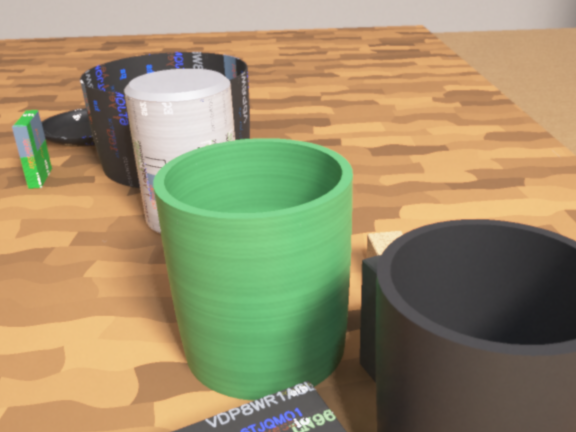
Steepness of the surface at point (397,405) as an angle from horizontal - 88°
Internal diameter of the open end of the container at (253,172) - 86 mm
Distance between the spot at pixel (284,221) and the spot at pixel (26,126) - 352 mm
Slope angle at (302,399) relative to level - 0°
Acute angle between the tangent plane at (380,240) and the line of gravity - 90°
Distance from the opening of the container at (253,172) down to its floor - 97 mm
